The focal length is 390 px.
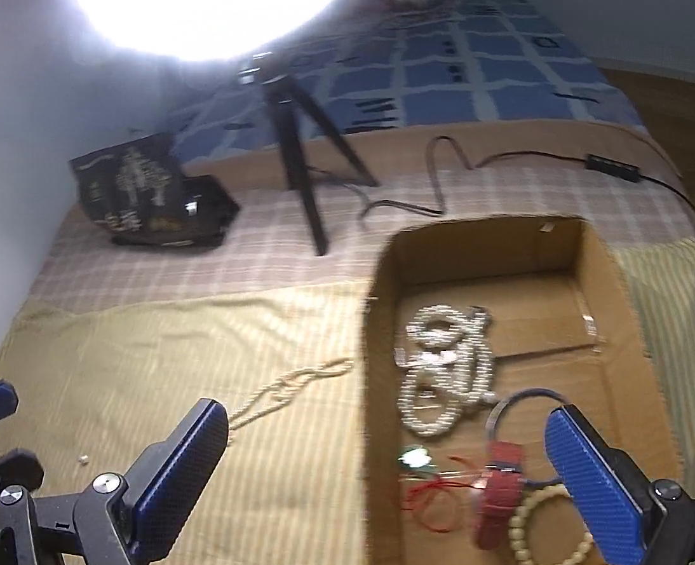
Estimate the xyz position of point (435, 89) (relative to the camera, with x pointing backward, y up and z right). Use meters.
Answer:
(-0.607, 0.336, 0.146)

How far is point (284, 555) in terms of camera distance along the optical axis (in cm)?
22.3

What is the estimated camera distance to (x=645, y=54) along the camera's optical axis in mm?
1093

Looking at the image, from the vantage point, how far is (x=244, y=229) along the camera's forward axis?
0.453m

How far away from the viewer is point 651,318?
0.249 metres

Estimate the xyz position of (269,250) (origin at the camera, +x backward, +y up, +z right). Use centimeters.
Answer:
(-41.7, 3.5, -8.5)

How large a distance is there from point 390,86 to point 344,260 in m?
0.436

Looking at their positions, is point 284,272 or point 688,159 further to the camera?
point 688,159

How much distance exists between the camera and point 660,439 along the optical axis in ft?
0.523

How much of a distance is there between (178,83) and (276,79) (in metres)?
0.807

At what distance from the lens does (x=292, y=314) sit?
13.66 inches

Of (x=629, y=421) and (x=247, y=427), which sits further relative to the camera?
(x=247, y=427)

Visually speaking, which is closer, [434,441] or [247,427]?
[434,441]

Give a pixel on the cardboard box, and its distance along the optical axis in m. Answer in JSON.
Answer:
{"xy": [624, 308], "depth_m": 0.214}

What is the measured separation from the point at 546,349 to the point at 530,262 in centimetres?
7.7

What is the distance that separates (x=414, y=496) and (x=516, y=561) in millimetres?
83

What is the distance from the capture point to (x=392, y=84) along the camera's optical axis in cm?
65.1

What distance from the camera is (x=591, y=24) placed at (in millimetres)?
1087
